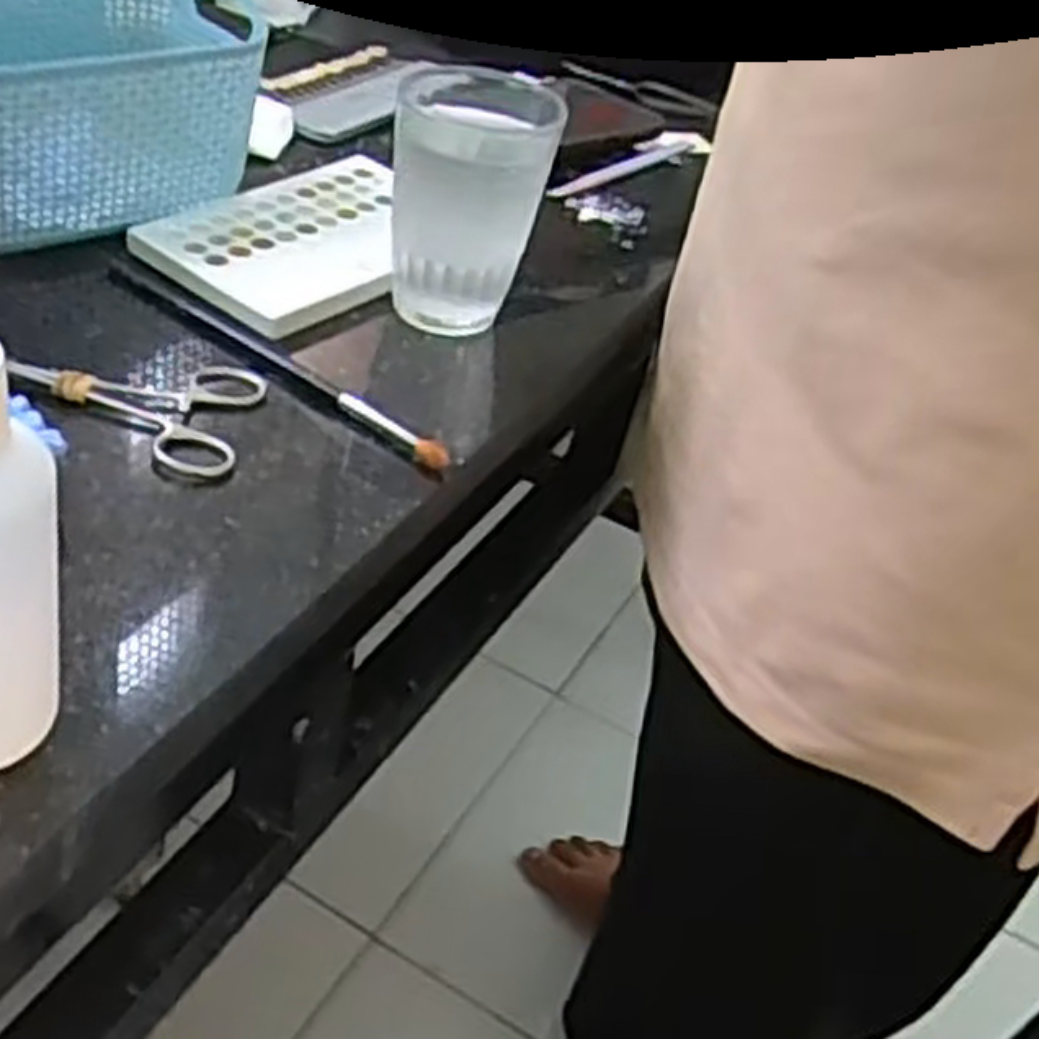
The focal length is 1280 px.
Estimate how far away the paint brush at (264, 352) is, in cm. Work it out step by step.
Edges: (123, 262), (449, 467)
Real span across the line of sight ≈ 15.1 cm
Span in pixels = √((449 − 123)² + (467 − 262)²) = 385 px
Distance from the camera = focal length × real span ÷ span in pixels = 1280 × 15.1 ÷ 385 = 50.2 cm
